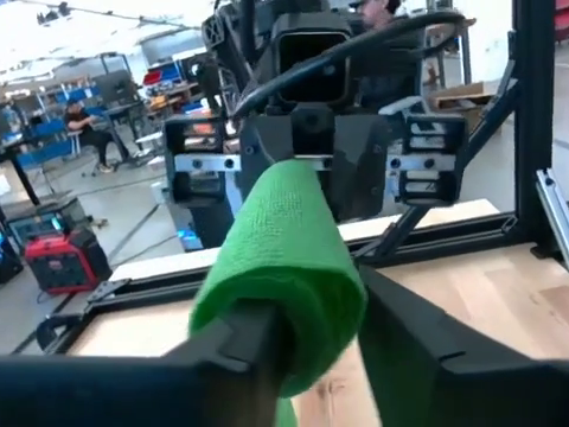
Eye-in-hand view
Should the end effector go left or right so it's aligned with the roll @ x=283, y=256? Left
